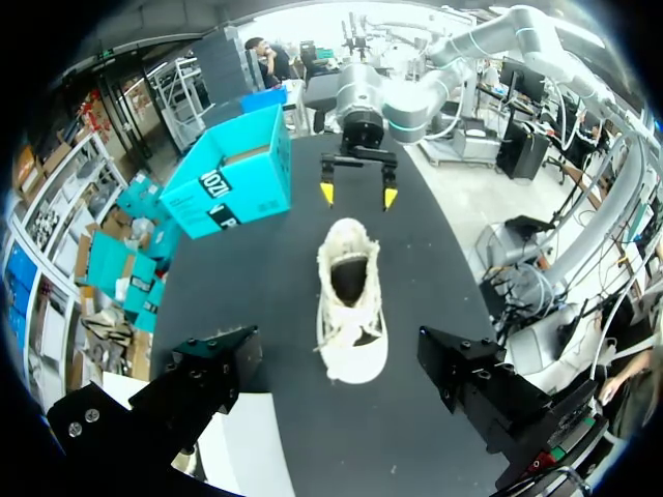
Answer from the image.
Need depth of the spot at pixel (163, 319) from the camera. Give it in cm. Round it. 36
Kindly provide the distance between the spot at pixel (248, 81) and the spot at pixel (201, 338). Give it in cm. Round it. 178
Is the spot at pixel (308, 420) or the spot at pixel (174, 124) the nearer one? spot at pixel (308, 420)
